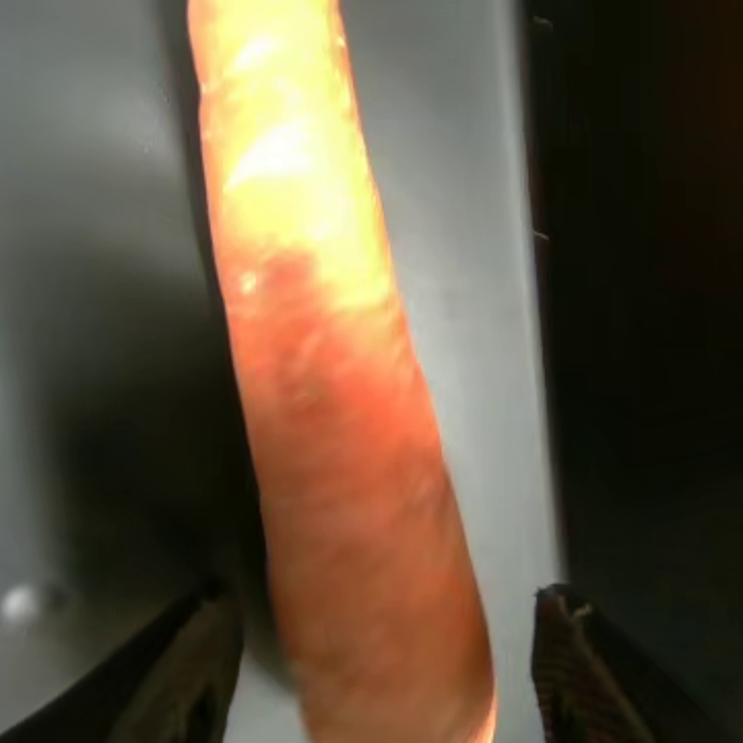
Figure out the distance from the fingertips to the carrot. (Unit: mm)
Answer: 15 millimetres
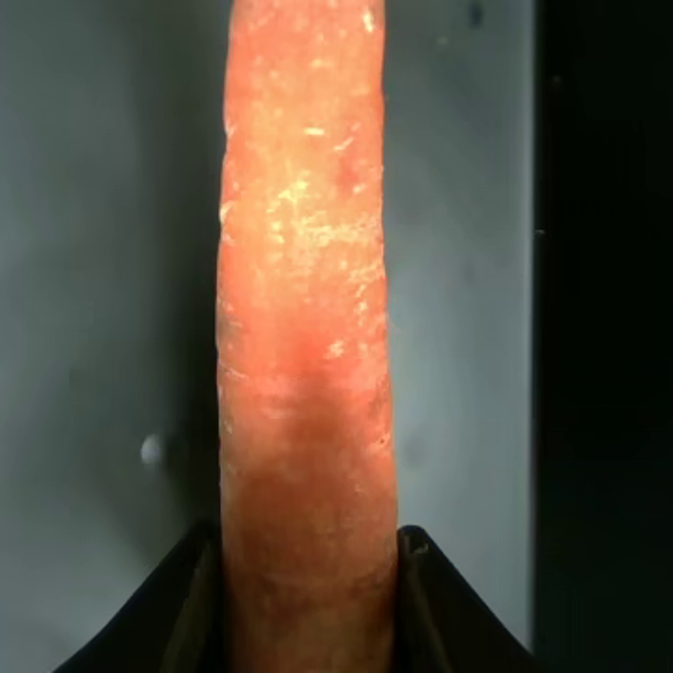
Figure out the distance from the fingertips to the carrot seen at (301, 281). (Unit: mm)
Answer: 45 millimetres
